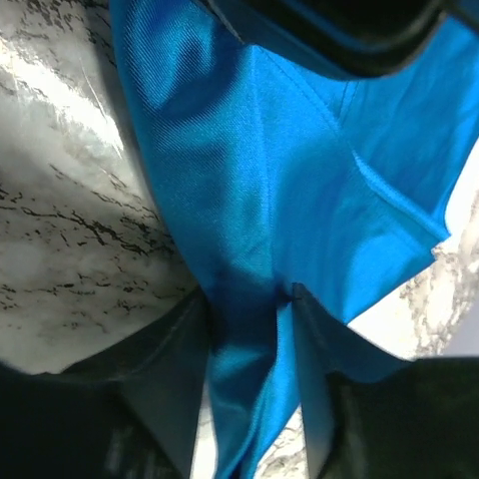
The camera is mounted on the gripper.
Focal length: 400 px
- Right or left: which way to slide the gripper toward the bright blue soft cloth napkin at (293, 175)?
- Confirmed: right.
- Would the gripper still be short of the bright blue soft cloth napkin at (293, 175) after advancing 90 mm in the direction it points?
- no
